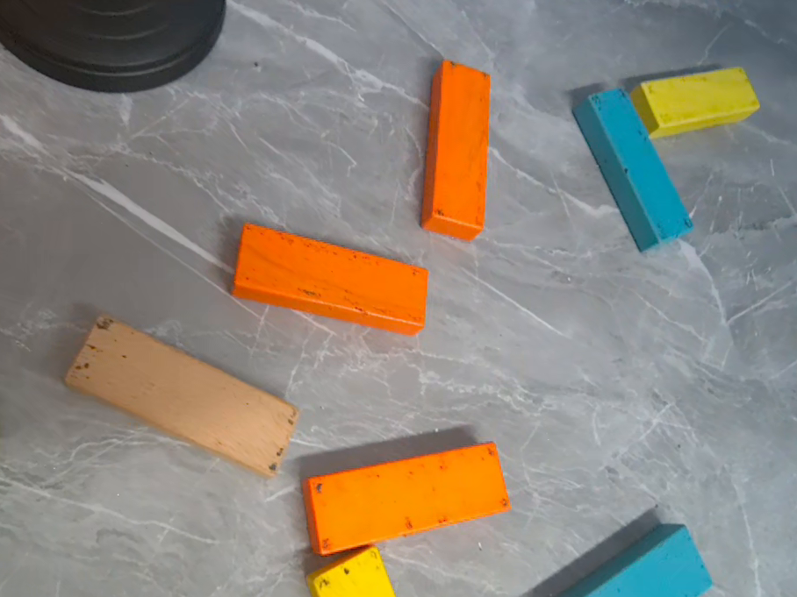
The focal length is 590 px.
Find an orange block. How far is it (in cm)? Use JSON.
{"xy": [295, 273], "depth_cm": 26.2}
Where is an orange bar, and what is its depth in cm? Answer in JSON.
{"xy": [459, 127], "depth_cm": 30.7}
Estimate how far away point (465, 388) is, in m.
0.29
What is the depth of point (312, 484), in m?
0.24
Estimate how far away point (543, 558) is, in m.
0.28
